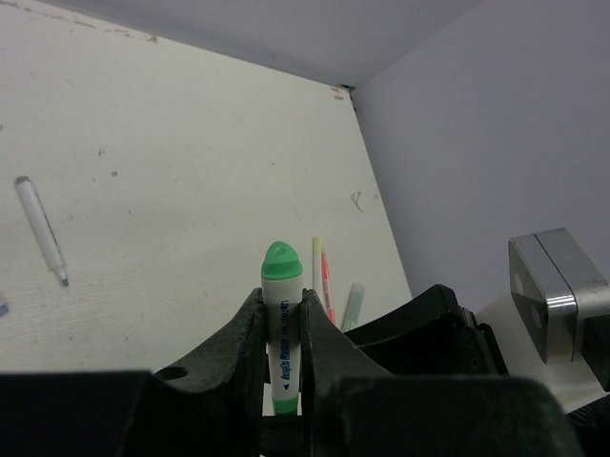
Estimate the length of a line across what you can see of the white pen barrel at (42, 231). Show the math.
True size ≈ 9.3 cm
Opposite edges: (21, 178), (58, 270)
Size in the image = √((58 - 21)² + (270 - 178)²) = 99 px
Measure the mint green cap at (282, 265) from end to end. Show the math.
True size ≈ 1.2 cm
Opposite edges: (282, 242), (282, 279)
Size in the image = 279 - 242 = 37 px
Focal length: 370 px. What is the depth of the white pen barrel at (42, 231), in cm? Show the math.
Depth = focal length × true size / size in the image = 370 × 9.3 / 99 = 34.8 cm
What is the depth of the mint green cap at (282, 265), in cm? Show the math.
Depth = focal length × true size / size in the image = 370 × 1.2 / 37 = 12.0 cm
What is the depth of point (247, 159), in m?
0.564
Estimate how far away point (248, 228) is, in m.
0.528
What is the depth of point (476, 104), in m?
0.707
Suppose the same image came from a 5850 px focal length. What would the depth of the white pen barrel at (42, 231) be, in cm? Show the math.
Depth = focal length × true size / size in the image = 5850 × 9.3 / 99 = 549.5 cm
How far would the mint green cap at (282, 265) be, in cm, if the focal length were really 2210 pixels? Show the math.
Depth = focal length × true size / size in the image = 2210 × 1.2 / 37 = 71.7 cm
